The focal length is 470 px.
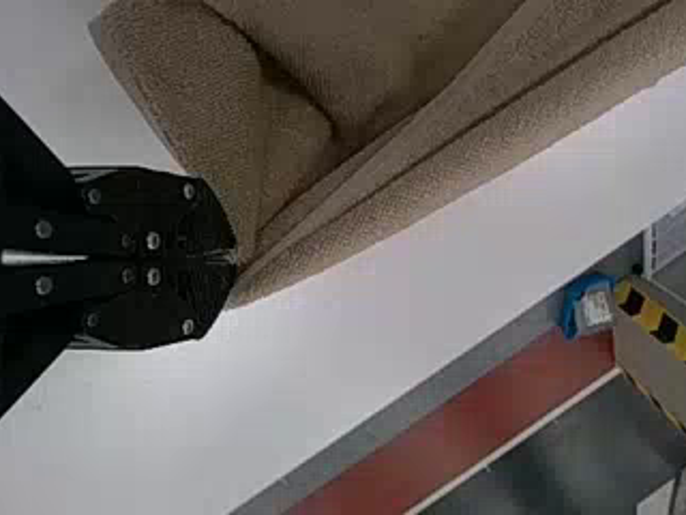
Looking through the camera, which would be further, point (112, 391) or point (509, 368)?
point (509, 368)

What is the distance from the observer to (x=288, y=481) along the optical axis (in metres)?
2.064

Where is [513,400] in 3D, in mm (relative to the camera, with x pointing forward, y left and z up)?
(2416, -916, -767)

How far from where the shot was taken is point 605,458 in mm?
3602

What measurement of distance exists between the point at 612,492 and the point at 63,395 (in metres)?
5.260

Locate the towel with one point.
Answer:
(391, 204)

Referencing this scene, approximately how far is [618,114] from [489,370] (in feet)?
6.285

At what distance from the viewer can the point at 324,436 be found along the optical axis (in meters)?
0.531

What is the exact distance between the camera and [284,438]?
0.508 meters

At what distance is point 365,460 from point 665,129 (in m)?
2.082

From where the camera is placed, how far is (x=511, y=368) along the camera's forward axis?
221.4 cm

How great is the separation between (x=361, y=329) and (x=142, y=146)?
250mm

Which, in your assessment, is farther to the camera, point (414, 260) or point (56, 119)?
point (414, 260)

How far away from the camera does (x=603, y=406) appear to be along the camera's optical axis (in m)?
2.968

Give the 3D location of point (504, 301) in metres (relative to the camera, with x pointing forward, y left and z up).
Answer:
(0.505, -0.181, -0.049)

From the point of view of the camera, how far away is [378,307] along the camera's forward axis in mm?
442

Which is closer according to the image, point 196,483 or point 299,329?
point 299,329

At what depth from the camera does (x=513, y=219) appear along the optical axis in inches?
17.23
